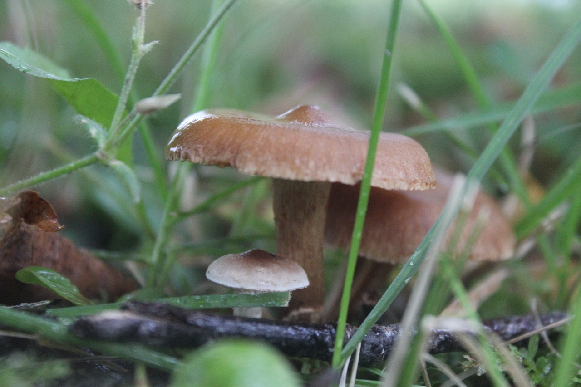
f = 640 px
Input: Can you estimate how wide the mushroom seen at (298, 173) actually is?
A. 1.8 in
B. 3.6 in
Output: A
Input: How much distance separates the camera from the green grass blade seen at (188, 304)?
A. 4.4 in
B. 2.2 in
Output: A
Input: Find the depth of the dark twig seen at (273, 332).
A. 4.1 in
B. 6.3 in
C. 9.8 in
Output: A
